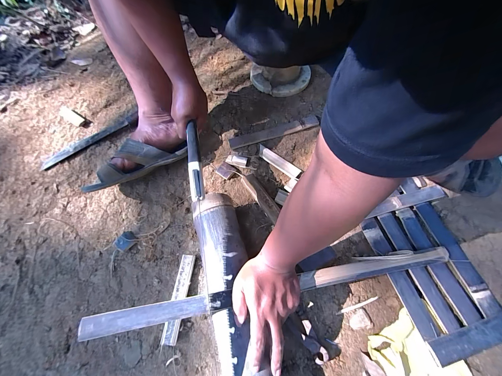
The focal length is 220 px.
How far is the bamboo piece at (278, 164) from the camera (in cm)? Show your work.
Edge pixels: (259, 150), (300, 176)
Real size ≈ 13.2 cm
Size in the image = √((300 - 259)² + (176 - 150)²) = 49 px
Distance = focal length × real size / size in the image = 220 × 13.2 / 49 = 59.3 cm
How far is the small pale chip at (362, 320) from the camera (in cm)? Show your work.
Edge pixels: (348, 322), (372, 322)
Real size ≈ 4.6 cm
Size in the image = 372 - 348 = 24 px
Distance = focal length × real size / size in the image = 220 × 4.6 / 24 = 42.2 cm
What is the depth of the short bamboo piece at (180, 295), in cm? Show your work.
Edge pixels: (191, 255), (168, 345)
Real size ≈ 19.3 cm
Size in the image = √((191 - 168)² + (345 - 255)²) = 93 px
Distance = focal length × real size / size in the image = 220 × 19.3 / 93 = 45.7 cm
